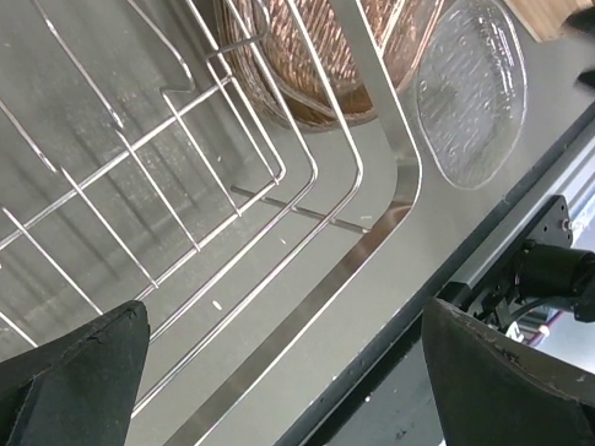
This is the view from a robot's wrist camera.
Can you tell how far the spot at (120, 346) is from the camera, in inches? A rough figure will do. I'd estimate 5 inches.
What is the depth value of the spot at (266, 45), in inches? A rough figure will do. 10 inches or so.
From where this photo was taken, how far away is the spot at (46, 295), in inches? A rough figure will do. About 9 inches.
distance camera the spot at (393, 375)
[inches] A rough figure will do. Approximately 16 inches.
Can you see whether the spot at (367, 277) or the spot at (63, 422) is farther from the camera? The spot at (367, 277).
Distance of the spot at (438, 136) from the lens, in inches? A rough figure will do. It's 16 inches away.
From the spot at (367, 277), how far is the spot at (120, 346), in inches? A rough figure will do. Straight line: 11 inches.
